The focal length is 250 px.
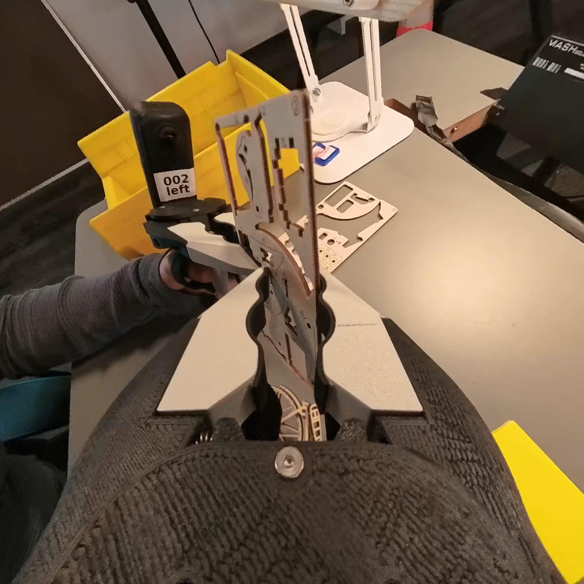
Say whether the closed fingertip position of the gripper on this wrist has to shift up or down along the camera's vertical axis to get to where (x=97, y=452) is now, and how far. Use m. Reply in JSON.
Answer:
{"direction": "down", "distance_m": 0.050}

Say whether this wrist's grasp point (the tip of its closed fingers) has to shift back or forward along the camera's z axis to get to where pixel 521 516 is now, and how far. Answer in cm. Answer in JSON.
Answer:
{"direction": "back", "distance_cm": 10.7}

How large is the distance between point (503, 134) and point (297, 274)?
46.5 centimetres

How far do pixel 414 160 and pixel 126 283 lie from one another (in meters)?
0.40

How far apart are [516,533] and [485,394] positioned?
20.8 cm

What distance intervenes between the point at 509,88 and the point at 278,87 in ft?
1.02

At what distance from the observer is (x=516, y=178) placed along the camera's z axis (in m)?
0.32

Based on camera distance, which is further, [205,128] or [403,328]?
[205,128]

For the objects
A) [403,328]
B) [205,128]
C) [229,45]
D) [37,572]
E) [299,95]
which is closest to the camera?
[37,572]

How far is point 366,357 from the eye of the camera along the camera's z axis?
7.8 cm

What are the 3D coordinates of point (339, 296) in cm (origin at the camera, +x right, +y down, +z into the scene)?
(2.1, 0.2, 10.7)

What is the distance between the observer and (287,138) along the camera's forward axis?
0.09m

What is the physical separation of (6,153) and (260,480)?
3035 mm

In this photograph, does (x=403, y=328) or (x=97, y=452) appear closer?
(x=97, y=452)

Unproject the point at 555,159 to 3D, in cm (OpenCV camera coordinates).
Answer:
(32.7, -16.4, 30.4)

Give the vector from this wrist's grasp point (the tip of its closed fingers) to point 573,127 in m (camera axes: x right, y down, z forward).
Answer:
(0.330, -0.179, 0.134)

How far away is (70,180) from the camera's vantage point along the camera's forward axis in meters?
2.01

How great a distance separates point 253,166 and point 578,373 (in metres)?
0.29

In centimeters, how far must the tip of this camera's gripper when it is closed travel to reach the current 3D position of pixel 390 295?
15.3

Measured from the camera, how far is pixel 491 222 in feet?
0.88

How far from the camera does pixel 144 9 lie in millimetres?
545

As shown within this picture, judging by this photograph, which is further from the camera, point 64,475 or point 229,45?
point 229,45

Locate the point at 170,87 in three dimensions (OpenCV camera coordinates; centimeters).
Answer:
(-18.9, -31.8, 38.2)

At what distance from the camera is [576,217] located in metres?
0.27

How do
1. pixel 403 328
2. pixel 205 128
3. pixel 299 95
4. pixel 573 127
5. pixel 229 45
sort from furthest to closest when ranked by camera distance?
pixel 229 45
pixel 205 128
pixel 573 127
pixel 403 328
pixel 299 95

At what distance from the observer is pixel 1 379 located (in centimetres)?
31.1

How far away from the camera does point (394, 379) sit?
0.233 feet
